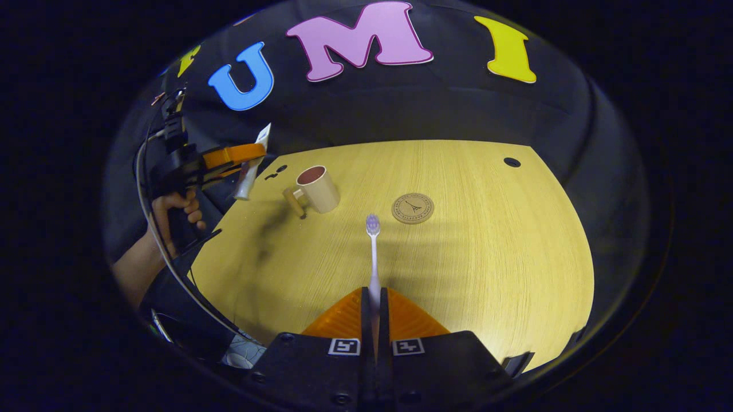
### Is the round brown coaster or the toothbrush the nearer one?
the toothbrush

### Would you say the round brown coaster is wider than 2 in?
yes

### If I'm looking through this camera, how far away is the beige cup? In inches, please. Round it.
16 in

